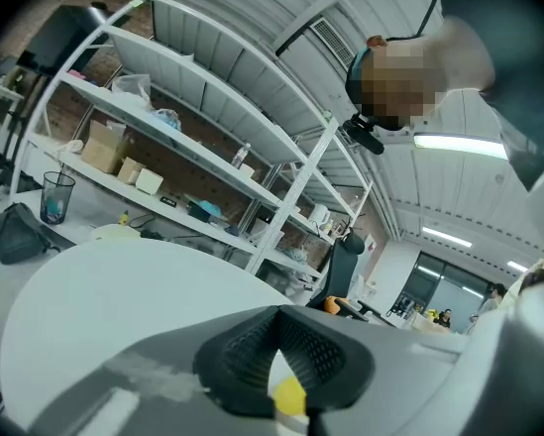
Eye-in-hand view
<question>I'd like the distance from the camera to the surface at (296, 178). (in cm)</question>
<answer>Around 113.4 cm</answer>
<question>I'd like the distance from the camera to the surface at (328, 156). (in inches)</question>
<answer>Around 61.1 in</answer>
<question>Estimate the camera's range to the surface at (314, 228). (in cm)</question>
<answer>Around 132.3 cm</answer>
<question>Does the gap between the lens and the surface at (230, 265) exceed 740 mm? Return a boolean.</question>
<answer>False</answer>
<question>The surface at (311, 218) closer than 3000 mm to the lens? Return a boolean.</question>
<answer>True</answer>
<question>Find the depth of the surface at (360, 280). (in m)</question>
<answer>Around 2.182 m</answer>
